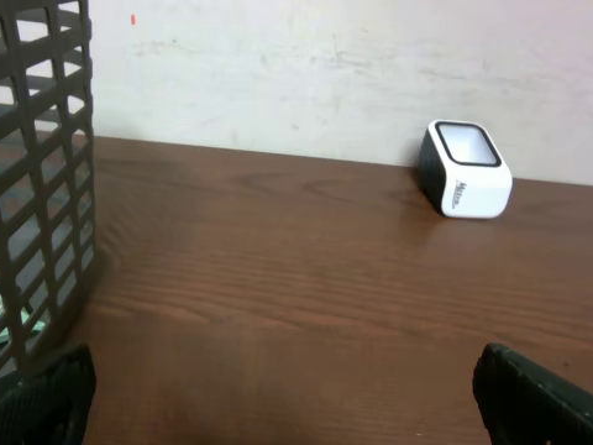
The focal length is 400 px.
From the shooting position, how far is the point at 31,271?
0.210 m

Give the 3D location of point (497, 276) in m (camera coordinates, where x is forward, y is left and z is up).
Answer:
(0.417, -0.205, -0.055)

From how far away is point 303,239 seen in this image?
1.412 ft

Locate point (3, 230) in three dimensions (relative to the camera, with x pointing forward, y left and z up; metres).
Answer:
(0.173, 0.131, -0.004)

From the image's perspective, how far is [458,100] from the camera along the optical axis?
1.921 feet

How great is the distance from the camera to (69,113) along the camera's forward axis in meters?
0.225

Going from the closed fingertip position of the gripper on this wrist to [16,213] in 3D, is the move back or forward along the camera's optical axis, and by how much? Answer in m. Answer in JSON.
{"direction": "forward", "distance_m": 0.087}

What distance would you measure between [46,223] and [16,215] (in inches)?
1.15

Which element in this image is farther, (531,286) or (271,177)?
(271,177)

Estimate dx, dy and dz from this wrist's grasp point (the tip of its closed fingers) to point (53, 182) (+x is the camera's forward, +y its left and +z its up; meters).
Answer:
(0.118, 0.128, 0.056)

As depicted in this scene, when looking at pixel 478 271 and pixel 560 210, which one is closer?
pixel 478 271

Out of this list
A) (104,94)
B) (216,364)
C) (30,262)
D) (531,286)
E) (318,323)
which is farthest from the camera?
(104,94)

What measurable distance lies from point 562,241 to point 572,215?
0.088 metres

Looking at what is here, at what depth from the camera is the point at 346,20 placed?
0.523 metres

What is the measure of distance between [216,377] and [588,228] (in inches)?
20.24

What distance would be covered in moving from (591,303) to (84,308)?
46.5 cm

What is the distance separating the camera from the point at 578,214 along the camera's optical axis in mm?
562

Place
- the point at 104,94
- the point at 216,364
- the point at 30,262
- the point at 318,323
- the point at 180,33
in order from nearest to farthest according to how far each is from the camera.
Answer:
the point at 30,262 < the point at 216,364 < the point at 318,323 < the point at 180,33 < the point at 104,94

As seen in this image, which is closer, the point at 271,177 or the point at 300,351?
the point at 300,351

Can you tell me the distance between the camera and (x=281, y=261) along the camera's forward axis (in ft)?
1.295

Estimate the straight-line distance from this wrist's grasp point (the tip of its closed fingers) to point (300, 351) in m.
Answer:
0.220

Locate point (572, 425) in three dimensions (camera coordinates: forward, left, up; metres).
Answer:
(0.066, -0.045, -0.033)

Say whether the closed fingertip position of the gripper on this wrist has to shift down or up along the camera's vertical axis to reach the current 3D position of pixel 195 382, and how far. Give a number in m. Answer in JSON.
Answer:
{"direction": "down", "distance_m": 0.076}

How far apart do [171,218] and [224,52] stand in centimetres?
25.1

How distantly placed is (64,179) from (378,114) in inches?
18.30

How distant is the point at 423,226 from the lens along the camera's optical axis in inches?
19.03

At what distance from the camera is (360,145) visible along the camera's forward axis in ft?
2.025
